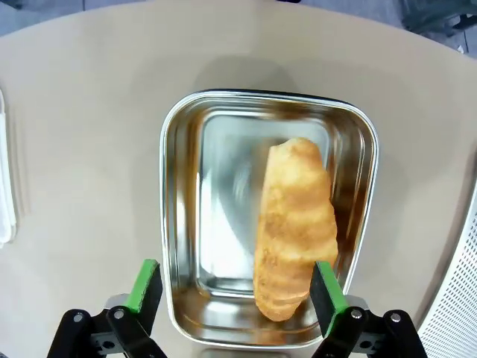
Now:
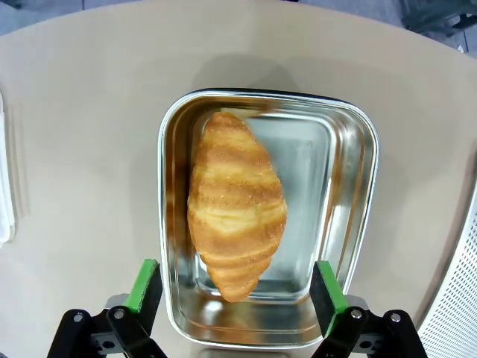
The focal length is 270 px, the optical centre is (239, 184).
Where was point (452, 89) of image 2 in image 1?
[452, 89]
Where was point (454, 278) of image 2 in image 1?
[454, 278]
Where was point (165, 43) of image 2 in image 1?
[166, 44]
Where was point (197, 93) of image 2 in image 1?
[199, 94]
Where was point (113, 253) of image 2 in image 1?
[114, 253]
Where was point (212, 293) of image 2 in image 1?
[213, 293]
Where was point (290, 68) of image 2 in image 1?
[290, 70]
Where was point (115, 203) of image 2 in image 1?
[117, 204]
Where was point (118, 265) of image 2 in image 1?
[120, 266]
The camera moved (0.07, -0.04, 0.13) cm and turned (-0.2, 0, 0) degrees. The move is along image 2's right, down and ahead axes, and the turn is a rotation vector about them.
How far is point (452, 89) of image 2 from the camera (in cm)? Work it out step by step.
Match in image 1: (452, 89)
Lens distortion: too large to triangulate
Depth ≈ 17.3 cm
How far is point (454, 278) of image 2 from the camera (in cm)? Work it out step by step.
Match in image 1: (454, 278)
Lens distortion: too large to triangulate
Depth ≈ 22.9 cm
